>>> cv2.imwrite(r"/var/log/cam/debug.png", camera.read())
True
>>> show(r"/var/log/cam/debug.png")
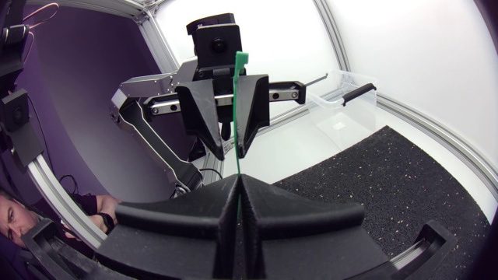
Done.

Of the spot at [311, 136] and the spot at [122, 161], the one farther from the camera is the spot at [122, 161].
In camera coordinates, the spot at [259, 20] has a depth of 2.1 ft.
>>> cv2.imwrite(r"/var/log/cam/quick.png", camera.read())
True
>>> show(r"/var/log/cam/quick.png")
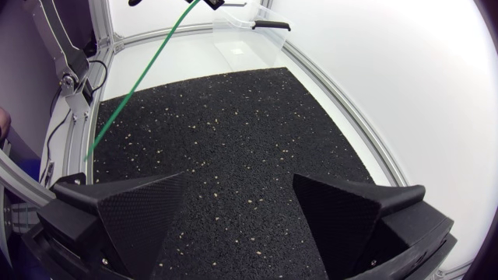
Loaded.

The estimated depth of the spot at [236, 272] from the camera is 0.7 ft.
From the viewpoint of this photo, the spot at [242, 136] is 1.2 ft away.
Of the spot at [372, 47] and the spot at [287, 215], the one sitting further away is the spot at [372, 47].
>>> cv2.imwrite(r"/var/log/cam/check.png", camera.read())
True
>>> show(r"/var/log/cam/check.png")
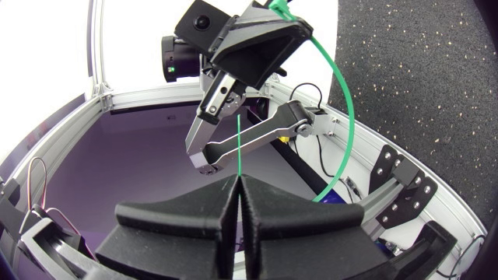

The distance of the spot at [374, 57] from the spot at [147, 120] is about 9.9 ft.
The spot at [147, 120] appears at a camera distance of 8.7 ft.
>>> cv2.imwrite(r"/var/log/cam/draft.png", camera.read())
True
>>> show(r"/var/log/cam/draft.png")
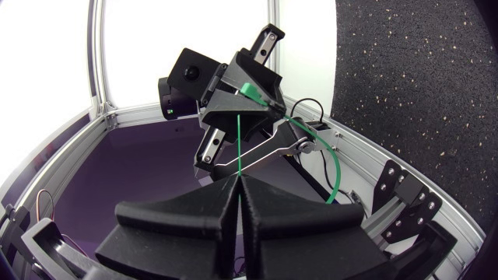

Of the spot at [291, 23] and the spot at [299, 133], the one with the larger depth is the spot at [291, 23].
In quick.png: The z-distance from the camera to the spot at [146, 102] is 1.3 ft.
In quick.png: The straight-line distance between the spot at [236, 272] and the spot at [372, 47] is 2.0 ft.
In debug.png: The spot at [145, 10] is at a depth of 1.7 ft.
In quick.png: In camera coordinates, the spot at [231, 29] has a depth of 1.4 ft.
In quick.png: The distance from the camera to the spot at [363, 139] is 1.4 ft.
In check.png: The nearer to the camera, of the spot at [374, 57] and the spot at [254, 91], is the spot at [374, 57].
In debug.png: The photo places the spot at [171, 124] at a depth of 7.7 ft.
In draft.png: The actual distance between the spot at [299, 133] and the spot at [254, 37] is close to 1.7 ft.
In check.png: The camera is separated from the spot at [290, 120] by 1.2 ft.
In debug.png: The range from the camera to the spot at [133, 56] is 6.5 ft.
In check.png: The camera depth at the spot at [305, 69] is 1.8 ft.
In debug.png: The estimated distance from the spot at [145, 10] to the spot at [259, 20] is 1.6 ft.
